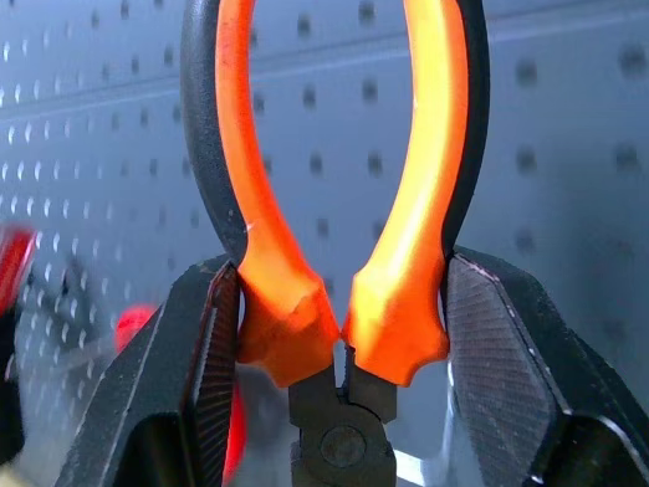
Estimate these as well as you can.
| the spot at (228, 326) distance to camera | 8 centimetres |
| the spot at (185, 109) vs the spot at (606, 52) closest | the spot at (185, 109) |
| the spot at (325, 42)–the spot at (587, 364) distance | 14 centimetres |
